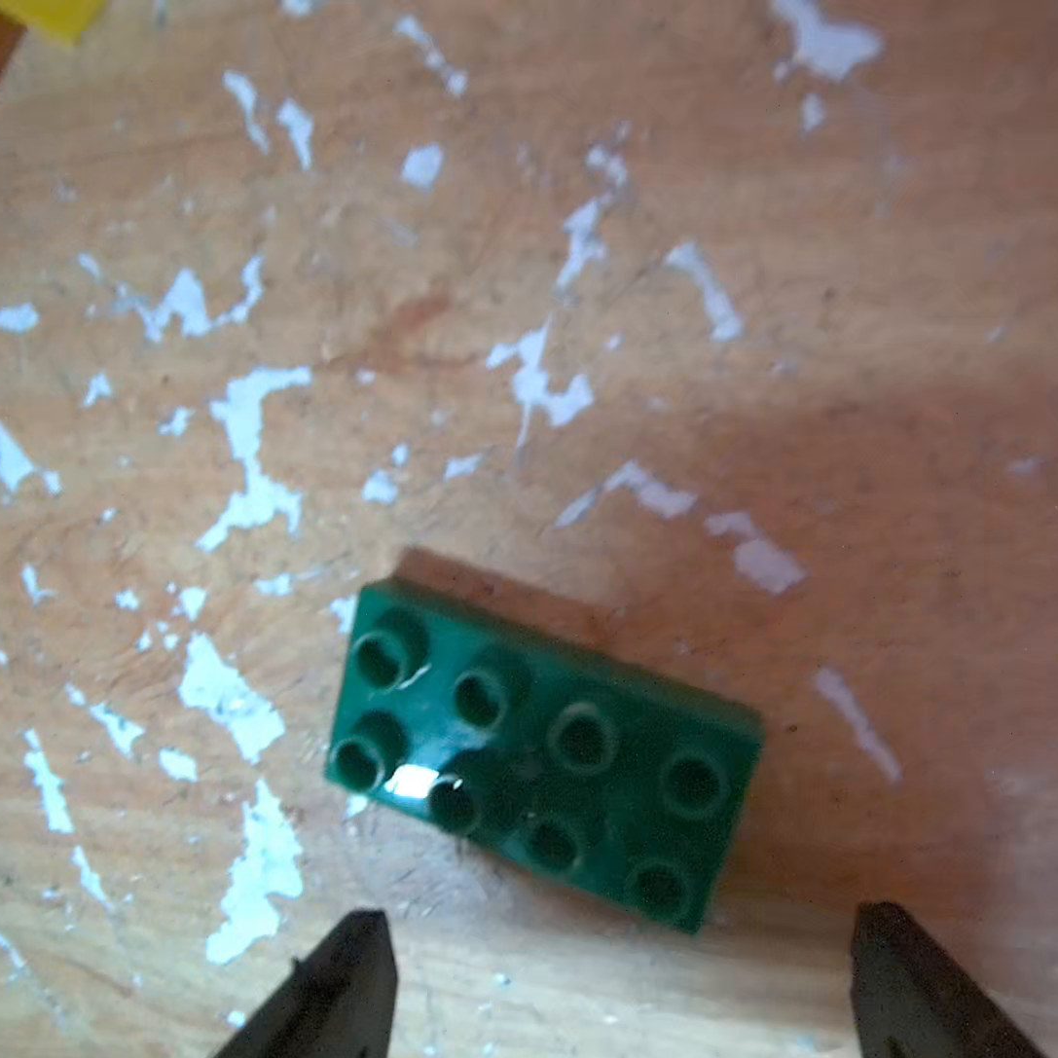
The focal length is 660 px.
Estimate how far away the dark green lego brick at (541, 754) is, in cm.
9.7
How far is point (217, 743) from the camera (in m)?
0.122
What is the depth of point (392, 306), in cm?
10.3
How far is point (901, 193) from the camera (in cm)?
8.7
